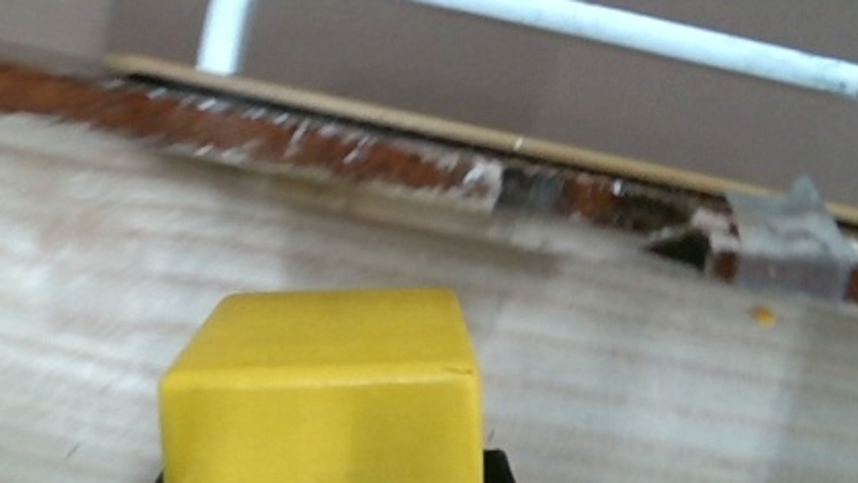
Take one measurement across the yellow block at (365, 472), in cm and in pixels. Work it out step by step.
True size: about 4.9 cm
Endpoints: (166, 478), (479, 470)
Size in the image = sqrt((479 - 166)^2 + (478 - 470)^2) = 313 px
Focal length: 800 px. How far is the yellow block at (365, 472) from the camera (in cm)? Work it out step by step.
Distance from the camera = focal length * true size / size in the image = 800 * 4.9 / 313 = 12.5 cm
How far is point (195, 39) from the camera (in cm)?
30.7
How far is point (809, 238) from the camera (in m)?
0.140
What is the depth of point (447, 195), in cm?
13.5
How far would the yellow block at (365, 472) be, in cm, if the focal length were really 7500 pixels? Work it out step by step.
Distance from the camera = focal length * true size / size in the image = 7500 * 4.9 / 313 = 117.4 cm
